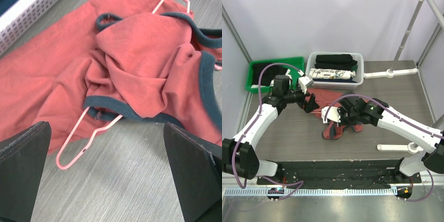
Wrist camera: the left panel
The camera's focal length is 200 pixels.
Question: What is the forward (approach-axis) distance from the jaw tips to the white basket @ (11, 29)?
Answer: ~0.192 m

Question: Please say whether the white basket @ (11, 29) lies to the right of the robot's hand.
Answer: no

